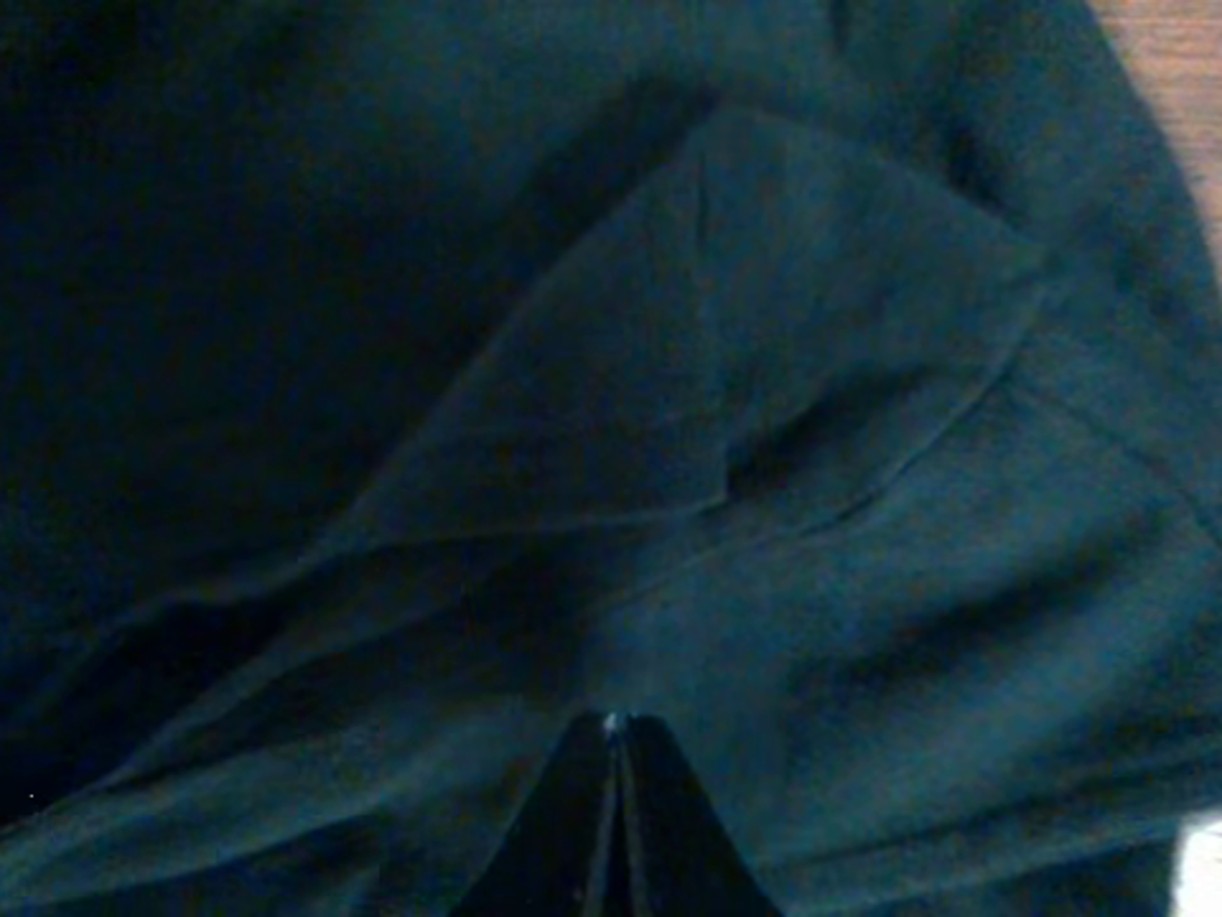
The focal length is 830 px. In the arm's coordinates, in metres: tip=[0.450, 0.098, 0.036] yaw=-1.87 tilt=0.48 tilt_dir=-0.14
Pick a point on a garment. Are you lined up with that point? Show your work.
Garment: at (474, 370)
Where the gripper would land: (636, 678)
Gap right in the picture ≈ -0.028 m
Gap up in the picture ≈ 0.051 m
Picture right, in the arm's axes = (cos(yaw), sin(yaw)) = (cos(-1.87), sin(-1.87)) = (-0.295, -0.956)
Picture up, in the arm's axes = (-sin(yaw), cos(yaw)) = (0.956, -0.295)
Move = gap right · picture right + gap up · picture up = -0.028 · (-0.295, -0.956) + 0.051 · (0.956, -0.295) = (0.057, 0.012) m
New position = tip + move = (0.450, 0.098) + (0.057, 0.012) = (0.507, 0.110) m
Distance to move = √(0.057² + 0.012²) = 0.058 m
Lined up (within 0.02 m)? 0.058 ≥ 0.02, so no
